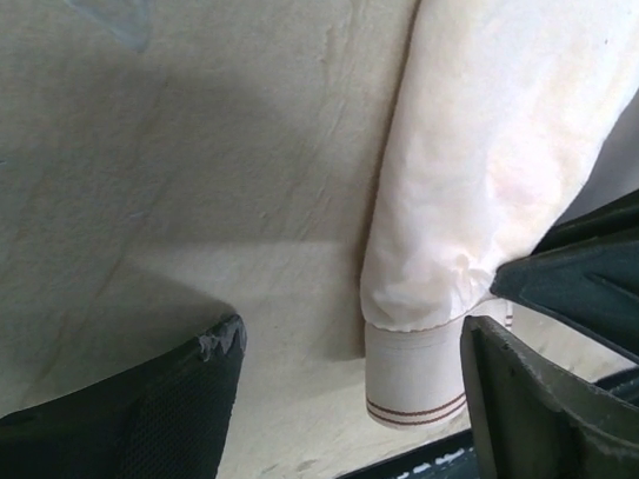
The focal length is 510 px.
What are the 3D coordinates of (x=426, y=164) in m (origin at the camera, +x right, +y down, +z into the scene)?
(0.031, -0.021, 0.142)

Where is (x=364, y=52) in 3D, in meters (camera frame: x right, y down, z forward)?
(0.012, -0.047, 0.127)

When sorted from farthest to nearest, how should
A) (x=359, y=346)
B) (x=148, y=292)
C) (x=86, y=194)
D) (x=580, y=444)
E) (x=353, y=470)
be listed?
(x=353, y=470) > (x=359, y=346) > (x=148, y=292) > (x=86, y=194) > (x=580, y=444)

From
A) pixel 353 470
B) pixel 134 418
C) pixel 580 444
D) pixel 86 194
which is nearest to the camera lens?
pixel 580 444

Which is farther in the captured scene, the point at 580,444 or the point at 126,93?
the point at 126,93

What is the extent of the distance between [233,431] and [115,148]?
11.1 cm

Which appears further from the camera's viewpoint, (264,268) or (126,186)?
(264,268)

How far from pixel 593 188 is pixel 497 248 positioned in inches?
3.55

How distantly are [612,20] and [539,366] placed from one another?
0.103m

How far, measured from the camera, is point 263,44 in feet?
0.375

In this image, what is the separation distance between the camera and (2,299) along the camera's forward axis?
0.117 m

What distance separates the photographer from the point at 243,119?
0.398 ft

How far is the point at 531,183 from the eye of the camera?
15.9cm

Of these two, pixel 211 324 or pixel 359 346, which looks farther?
pixel 359 346

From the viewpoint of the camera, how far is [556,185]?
0.160m

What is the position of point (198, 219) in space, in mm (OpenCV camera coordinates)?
(-29, -5, 130)

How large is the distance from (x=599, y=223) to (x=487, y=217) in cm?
5.5

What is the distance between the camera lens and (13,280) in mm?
116

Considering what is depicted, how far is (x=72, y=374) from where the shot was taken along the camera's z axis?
0.444ft

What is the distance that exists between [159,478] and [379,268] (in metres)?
0.086

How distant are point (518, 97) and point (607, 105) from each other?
33mm

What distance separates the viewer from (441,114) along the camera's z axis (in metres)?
0.135

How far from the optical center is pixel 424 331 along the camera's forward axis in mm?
165
